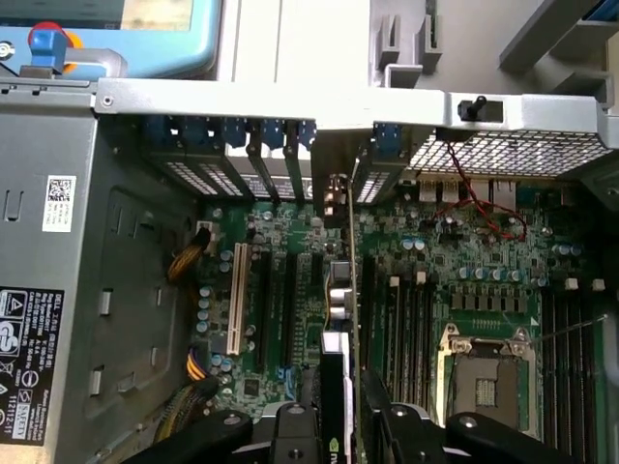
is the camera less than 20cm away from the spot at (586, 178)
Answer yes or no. no
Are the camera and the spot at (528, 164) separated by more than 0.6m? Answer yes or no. no
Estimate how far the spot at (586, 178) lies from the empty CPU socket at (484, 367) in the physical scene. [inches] Just about 6.2in.
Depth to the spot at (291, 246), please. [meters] It's 0.312m away.
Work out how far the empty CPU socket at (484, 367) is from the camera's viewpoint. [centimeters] That's 29.4cm.
